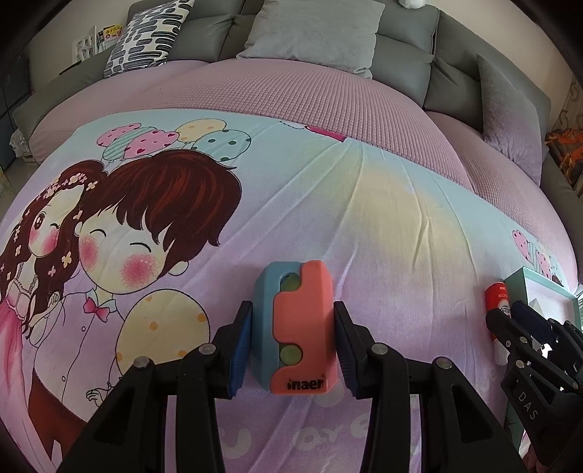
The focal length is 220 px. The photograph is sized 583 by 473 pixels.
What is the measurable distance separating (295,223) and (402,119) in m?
0.35

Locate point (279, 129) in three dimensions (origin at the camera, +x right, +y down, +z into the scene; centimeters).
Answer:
(-1.3, -13.6, 22.5)

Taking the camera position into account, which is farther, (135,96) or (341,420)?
(135,96)

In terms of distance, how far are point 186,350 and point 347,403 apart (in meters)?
0.09

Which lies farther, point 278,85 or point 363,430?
point 278,85

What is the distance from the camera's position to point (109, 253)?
122 millimetres

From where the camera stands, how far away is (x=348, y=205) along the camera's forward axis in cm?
17.2

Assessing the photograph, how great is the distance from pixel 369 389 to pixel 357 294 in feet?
0.24

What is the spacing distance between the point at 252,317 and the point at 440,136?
0.51 m

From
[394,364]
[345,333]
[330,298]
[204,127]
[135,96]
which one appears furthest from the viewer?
[135,96]

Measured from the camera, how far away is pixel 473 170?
1.115ft

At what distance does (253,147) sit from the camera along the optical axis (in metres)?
0.20

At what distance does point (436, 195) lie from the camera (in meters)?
0.20

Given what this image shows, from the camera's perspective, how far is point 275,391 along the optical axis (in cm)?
8.8

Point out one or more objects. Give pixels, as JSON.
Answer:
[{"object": "bottle", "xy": [497, 298]}]

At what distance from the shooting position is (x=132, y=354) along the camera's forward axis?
3.81 inches

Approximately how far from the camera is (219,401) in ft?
0.31

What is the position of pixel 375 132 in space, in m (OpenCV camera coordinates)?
(0.127, -0.177, 0.284)
